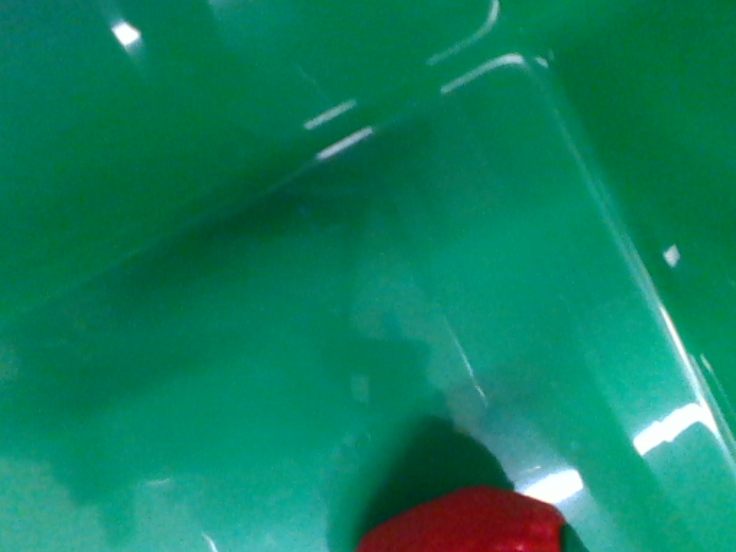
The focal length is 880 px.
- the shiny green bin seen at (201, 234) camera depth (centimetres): 12.0
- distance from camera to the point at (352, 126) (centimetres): 12.2
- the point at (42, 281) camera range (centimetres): 11.7
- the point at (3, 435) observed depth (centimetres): 11.9
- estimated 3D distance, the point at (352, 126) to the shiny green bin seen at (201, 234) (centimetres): 2.5
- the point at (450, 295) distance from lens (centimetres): 12.8
